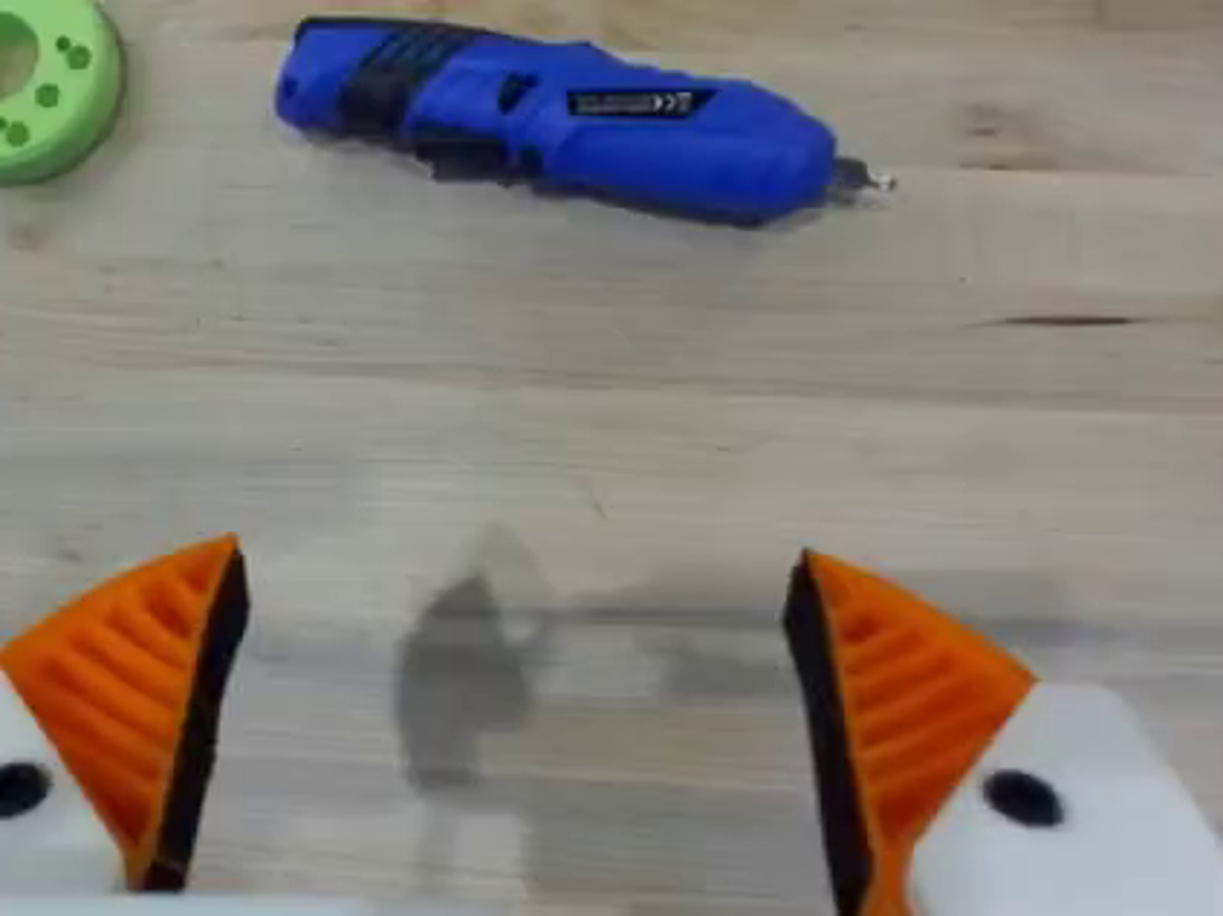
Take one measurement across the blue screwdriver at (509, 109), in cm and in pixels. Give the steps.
True size ≈ 22.1 cm
Edge pixels: (281, 71), (862, 169)
Apparent size = sqrt((862 - 281)^2 + (169 - 71)^2) = 589 px
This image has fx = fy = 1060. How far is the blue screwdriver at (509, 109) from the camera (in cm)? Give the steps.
Distance = focal length * true size / apparent size = 1060 * 22.1 / 589 = 39.8 cm
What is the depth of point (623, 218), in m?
0.410
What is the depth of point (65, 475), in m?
0.413
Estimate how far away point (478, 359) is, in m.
0.407
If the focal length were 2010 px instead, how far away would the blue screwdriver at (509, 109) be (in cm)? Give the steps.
Distance = focal length * true size / apparent size = 2010 * 22.1 / 589 = 75.4 cm
